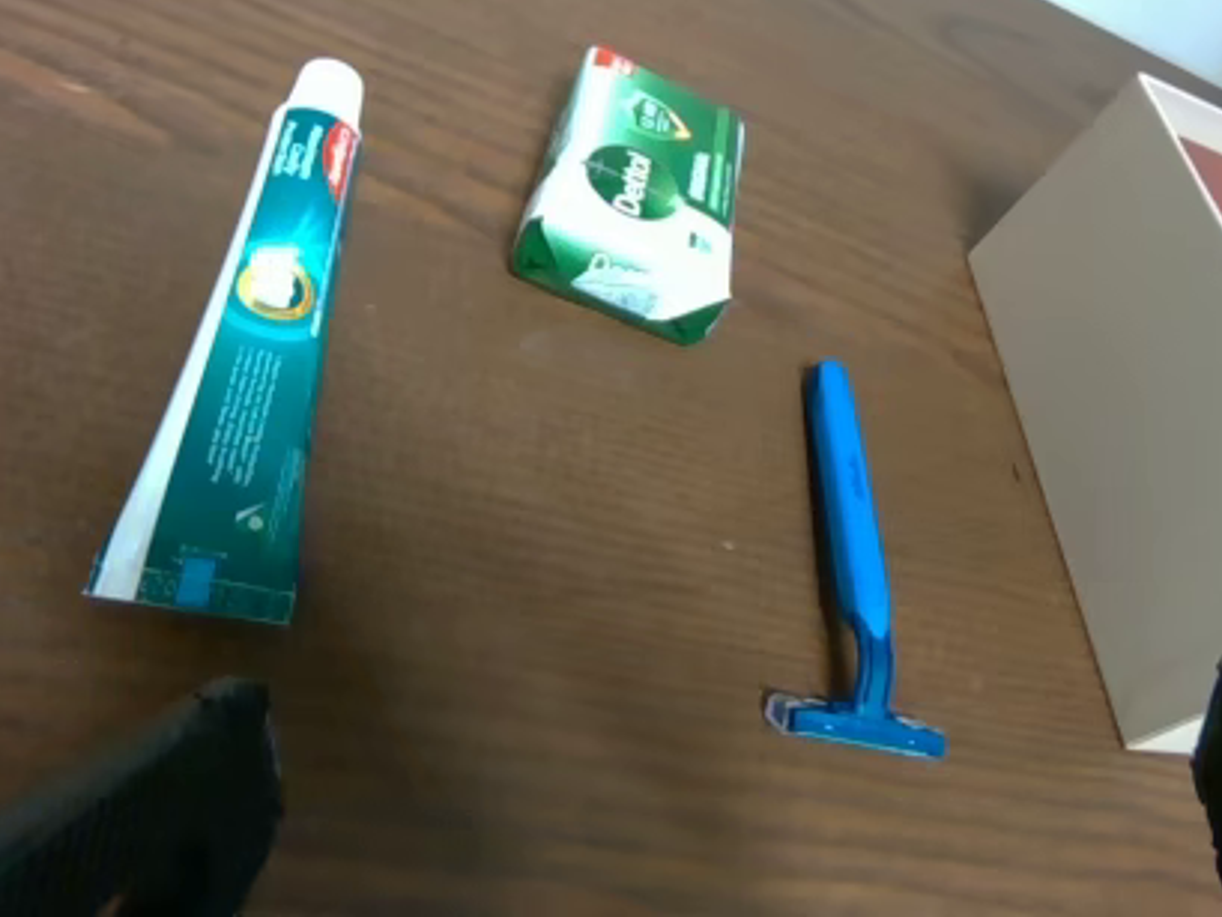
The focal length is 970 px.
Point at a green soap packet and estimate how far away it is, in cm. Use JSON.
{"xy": [622, 246], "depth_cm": 25.4}
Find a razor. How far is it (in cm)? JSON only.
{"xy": [853, 721], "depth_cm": 21.7}
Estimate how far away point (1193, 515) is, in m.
0.257
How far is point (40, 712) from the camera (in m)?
0.159
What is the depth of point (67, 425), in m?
0.188
